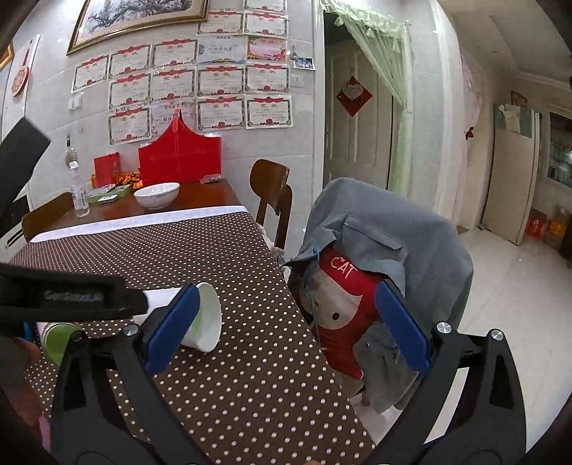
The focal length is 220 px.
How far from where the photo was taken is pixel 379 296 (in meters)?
0.11

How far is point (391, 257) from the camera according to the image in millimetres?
398

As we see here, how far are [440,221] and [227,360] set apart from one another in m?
0.40

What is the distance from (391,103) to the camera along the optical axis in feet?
5.27

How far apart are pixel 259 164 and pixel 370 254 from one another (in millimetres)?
766

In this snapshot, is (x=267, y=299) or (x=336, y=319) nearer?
(x=267, y=299)

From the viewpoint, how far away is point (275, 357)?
0.20 meters

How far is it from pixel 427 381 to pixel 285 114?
1370mm

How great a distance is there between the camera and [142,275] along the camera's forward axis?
0.31m

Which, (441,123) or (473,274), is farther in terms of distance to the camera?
(441,123)

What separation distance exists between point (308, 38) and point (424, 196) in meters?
1.53

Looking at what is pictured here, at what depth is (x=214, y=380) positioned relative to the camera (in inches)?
6.55

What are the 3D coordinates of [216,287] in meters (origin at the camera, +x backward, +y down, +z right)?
(-0.302, 0.096, -0.102)

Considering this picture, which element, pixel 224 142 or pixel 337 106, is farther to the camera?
pixel 337 106

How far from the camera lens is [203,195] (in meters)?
0.76

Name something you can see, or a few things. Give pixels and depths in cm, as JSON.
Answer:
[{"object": "red cushion", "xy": [340, 297], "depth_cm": 48.7}, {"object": "grey jacket", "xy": [397, 250], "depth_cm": 39.5}]

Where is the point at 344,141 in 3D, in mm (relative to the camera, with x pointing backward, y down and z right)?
(-2139, -834, 596)

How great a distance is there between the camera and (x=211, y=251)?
399 millimetres
